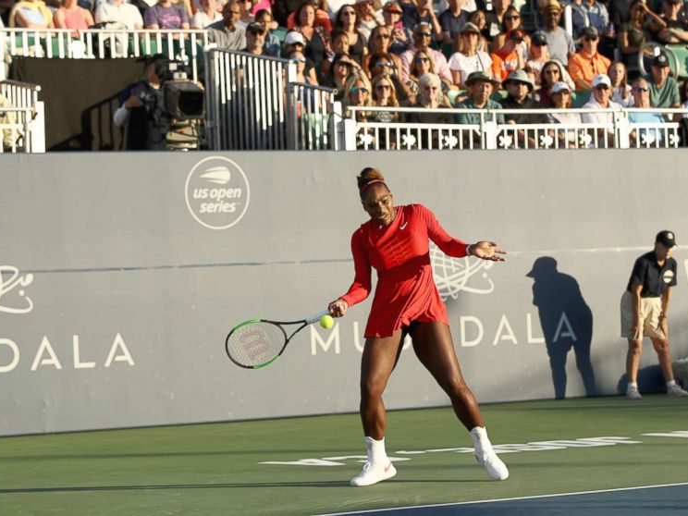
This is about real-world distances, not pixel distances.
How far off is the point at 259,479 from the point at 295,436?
10.2ft

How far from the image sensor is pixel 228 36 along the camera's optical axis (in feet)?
61.5

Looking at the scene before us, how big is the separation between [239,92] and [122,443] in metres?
4.82

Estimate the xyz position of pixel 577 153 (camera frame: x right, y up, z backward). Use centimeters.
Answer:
(267, 120, -1749)

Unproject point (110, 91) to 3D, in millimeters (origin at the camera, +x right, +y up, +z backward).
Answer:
(-2696, 1928, -17480)

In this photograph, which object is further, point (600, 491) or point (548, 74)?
point (548, 74)

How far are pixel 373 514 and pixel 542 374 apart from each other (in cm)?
855

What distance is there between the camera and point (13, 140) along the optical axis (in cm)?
1538

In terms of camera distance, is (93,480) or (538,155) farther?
(538,155)

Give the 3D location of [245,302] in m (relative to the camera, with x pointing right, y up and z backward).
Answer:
(-1.03, -0.47, -15.84)

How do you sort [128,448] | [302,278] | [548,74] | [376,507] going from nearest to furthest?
[376,507] → [128,448] → [302,278] → [548,74]

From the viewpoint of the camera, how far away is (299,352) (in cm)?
1612

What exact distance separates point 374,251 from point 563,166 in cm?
726

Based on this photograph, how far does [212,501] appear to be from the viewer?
32.6 ft

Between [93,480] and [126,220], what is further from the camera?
[126,220]

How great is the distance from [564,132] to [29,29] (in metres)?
6.42

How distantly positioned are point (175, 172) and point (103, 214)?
0.88 m

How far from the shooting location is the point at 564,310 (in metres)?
17.4

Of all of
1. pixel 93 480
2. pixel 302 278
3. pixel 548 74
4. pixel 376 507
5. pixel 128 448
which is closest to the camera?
pixel 376 507

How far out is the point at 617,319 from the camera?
17671mm

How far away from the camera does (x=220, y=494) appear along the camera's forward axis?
1030cm

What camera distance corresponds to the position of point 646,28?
2357cm

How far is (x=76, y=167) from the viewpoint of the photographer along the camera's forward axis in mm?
15237
